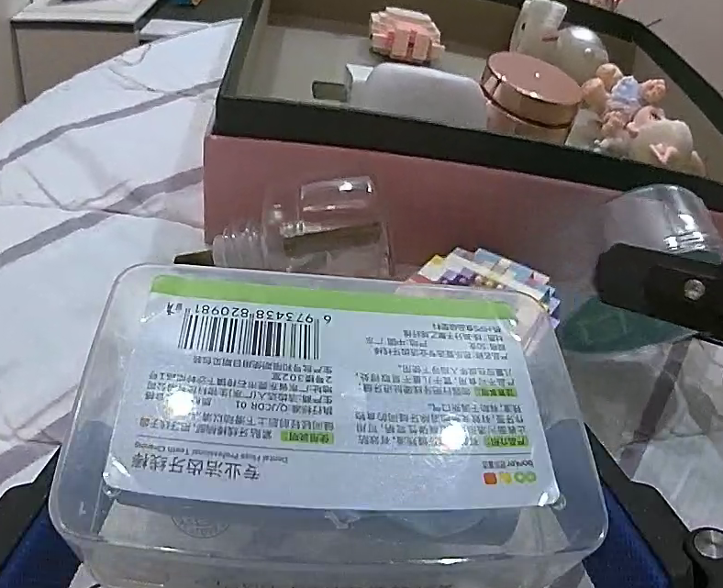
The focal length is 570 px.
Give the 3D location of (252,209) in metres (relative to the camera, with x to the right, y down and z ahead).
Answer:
(-0.036, -0.028, 0.185)

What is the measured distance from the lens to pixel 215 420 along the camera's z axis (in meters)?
0.082

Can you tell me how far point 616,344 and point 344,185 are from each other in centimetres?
11.0

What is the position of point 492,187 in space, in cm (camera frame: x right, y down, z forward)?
(4.4, -3.5, 18.4)

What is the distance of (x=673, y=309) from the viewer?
13.5 cm

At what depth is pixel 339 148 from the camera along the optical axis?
0.561ft

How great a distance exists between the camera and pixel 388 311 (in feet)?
0.333

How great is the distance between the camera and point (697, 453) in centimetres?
17.0

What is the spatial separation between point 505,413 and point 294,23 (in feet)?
1.046

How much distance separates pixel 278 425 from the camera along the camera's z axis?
0.083 metres

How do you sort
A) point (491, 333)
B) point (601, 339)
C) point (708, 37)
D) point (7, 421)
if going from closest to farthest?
point (491, 333), point (7, 421), point (601, 339), point (708, 37)

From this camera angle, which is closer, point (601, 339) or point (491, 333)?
point (491, 333)

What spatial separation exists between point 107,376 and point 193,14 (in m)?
1.206

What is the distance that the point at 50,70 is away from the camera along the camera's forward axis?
3.306 ft

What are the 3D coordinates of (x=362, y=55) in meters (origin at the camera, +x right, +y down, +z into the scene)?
(0.002, -0.142, 0.317)

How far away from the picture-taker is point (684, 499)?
0.514 ft

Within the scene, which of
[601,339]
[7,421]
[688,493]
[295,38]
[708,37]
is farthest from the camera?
[708,37]

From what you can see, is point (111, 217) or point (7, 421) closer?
point (7, 421)

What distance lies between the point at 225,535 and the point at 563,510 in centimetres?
5.2

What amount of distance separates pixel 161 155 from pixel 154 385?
0.164m

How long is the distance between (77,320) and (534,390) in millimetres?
133

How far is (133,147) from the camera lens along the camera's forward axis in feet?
0.726
